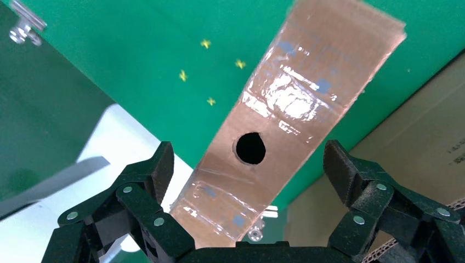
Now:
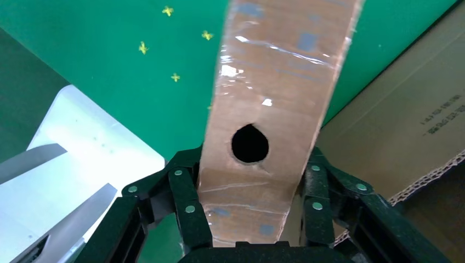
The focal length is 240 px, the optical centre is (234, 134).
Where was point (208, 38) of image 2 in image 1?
[241, 67]
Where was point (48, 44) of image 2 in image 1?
[102, 70]
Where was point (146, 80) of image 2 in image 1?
[183, 103]
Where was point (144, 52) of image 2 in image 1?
[184, 80]
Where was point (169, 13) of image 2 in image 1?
[206, 46]
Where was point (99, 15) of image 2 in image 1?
[146, 47]
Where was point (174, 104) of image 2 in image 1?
[207, 125]
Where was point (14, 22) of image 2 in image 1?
[77, 53]
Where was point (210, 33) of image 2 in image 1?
[243, 62]
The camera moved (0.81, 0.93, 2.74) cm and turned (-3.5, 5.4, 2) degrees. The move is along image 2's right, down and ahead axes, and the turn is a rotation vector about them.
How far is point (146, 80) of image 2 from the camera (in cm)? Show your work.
Same point in image 1: (183, 103)
Lens distortion: small
Corrected for the turn = (183, 103) rotated by (3.5, -5.4, -2) degrees = (157, 89)
Disparity in x = 157 − 146 = 11 px
Pixels from centre = 157 − 234 = -77 px
Depth = (focal length × move right − pixels from centre × move ahead) ÷ disparity = (240 × 0.81 − (-77) × 2.74) ÷ 11 = (194.4 − (-210.98)) ÷ 11 = 405.38 ÷ 11 = 36.9 cm
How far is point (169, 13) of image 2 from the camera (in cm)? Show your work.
Same point in image 1: (206, 46)
Lens distortion: small
Corrected for the turn = (206, 46) rotated by (3.5, -5.4, -2) degrees = (178, 29)
Disparity in y = 29 − 13 = 16 px
Pixels from centre = 29 − 134 = -105 px
Depth = (focal length × move down − pixels from centre × move ahead) ÷ disparity = (240 × 0.93 − (-105) × 2.74) ÷ 16 = (223.2 − (-287.7)) ÷ 16 = 510.9 ÷ 16 = 31.9 cm
